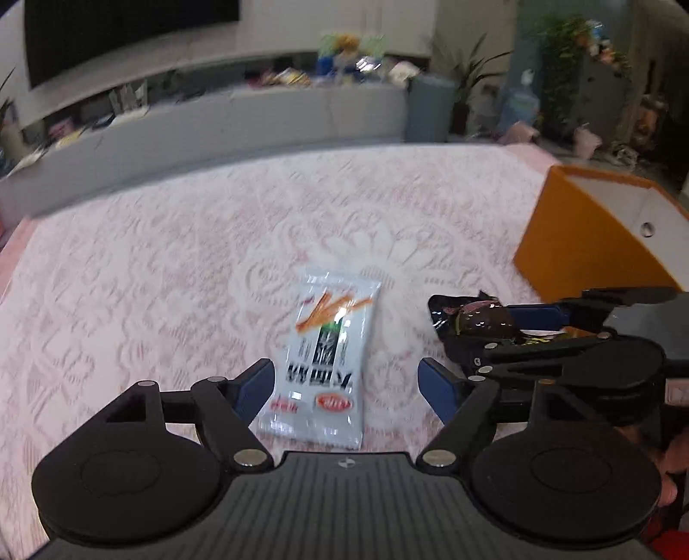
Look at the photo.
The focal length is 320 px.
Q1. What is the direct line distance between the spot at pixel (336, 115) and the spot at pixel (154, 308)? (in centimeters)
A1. Close to 156.9 centimeters.

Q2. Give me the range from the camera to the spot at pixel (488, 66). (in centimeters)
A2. It's 168.4 centimeters away.

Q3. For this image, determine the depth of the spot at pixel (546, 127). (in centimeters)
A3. It's 209.8 centimeters away.

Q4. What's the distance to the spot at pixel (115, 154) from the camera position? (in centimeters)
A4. Depth: 117.8 centimeters.

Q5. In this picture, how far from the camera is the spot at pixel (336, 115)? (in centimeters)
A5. Estimated at 150.4 centimeters.

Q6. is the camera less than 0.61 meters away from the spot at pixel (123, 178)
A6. No

